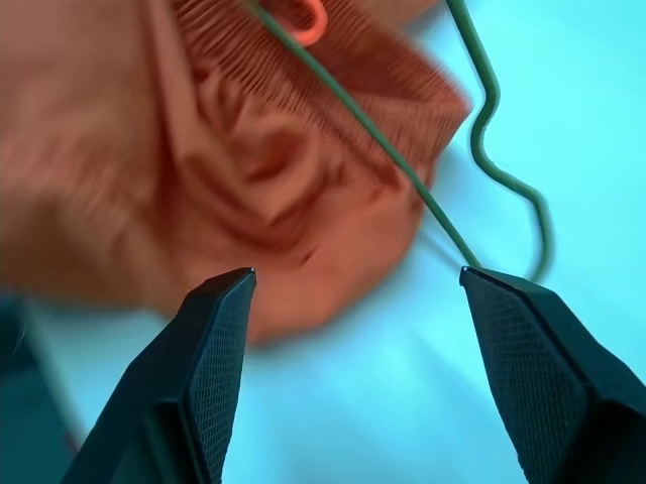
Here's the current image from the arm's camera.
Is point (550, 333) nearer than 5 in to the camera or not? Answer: yes
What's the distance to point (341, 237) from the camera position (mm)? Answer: 160 mm
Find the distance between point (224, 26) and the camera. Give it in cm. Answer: 15.0 cm
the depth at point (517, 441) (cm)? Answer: 7.7 cm
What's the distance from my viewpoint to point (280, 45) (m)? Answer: 0.159 m
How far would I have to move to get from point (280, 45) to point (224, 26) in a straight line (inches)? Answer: 0.9 in
